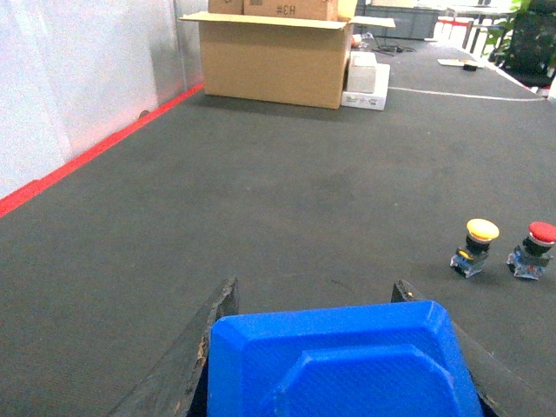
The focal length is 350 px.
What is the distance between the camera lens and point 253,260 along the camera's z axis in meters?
0.510

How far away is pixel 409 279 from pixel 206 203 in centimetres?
36.5

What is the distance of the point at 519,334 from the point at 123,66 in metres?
1.007

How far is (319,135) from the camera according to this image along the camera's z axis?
0.924 meters

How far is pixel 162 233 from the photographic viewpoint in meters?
0.558

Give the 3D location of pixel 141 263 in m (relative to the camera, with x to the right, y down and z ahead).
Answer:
(-0.204, 0.067, 0.499)

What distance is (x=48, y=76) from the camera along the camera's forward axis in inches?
27.23

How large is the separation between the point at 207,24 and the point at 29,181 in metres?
0.683

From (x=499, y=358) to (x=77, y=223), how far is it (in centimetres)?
62.6

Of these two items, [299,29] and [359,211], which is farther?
[299,29]

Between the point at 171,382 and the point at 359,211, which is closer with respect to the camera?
the point at 171,382

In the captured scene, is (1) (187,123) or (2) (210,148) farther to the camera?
(1) (187,123)

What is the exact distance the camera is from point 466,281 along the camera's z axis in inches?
19.10

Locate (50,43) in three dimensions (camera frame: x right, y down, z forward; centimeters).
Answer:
(-45.6, -34.1, 68.5)

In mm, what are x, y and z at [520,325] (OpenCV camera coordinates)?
(289, 133, 426)

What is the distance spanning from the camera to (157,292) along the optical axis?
0.454 meters

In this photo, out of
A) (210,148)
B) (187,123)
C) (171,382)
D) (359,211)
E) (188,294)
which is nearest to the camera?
(171,382)

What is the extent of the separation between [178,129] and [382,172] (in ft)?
1.757

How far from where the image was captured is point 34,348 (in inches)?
15.04

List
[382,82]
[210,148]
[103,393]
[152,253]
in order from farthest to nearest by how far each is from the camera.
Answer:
[382,82], [210,148], [152,253], [103,393]

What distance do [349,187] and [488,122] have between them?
26.40 inches

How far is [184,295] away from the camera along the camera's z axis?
450 millimetres

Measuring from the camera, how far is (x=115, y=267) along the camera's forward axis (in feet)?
1.610
